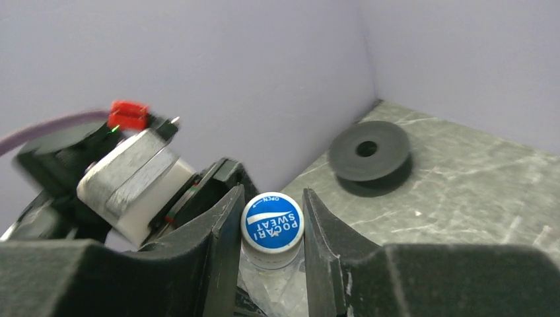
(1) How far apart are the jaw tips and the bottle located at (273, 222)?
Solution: It measures 30 millimeters.
